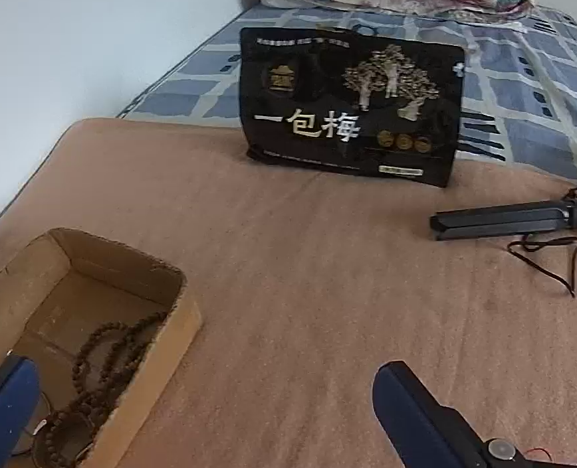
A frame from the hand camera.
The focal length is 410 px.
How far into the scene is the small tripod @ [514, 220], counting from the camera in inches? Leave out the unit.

14.4

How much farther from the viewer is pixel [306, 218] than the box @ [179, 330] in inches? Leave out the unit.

4.8

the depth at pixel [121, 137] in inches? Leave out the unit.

20.8

